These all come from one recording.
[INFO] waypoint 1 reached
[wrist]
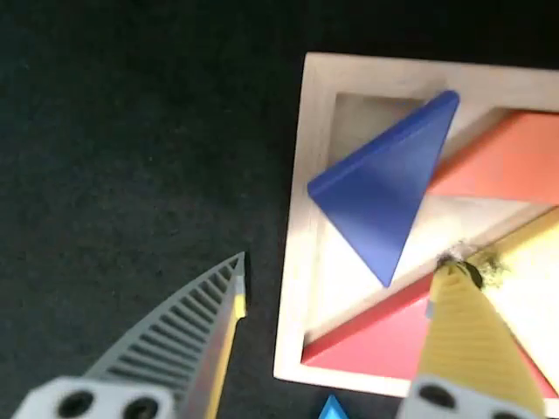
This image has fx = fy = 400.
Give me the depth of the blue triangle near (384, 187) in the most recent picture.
The camera is 114mm from the blue triangle near (384, 187) in the most recent picture.
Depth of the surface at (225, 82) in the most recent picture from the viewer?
It's about 120mm away.
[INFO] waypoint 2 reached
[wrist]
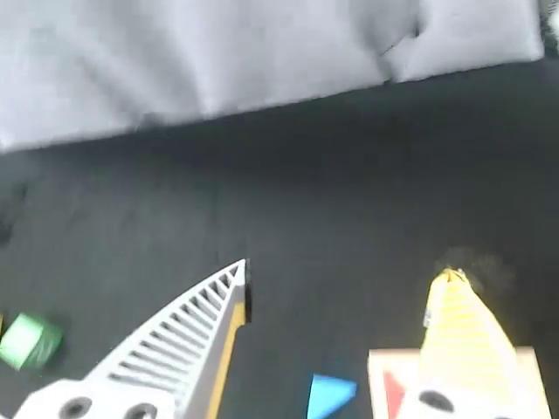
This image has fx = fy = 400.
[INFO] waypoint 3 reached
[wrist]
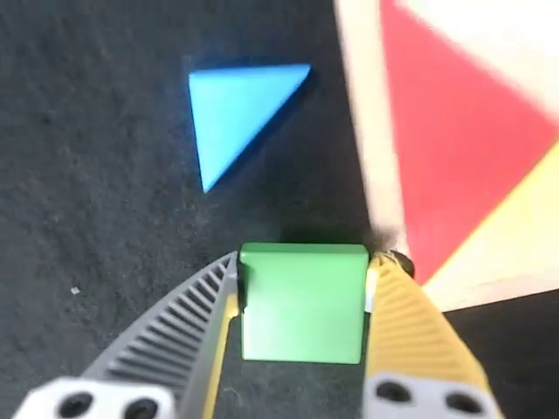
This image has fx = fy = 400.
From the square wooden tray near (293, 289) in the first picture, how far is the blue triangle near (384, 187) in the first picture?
Close to 51mm.
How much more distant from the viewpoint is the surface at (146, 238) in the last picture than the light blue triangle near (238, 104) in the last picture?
by 28mm
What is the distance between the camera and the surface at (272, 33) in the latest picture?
Around 116mm.
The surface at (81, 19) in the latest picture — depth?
I'd estimate 117mm.
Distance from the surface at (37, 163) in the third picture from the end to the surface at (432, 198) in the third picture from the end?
Around 133mm, point to point.
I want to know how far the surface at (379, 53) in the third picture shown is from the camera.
Close to 113mm.
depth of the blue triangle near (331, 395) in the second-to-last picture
That's 305mm.
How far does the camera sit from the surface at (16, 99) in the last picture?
About 126mm.
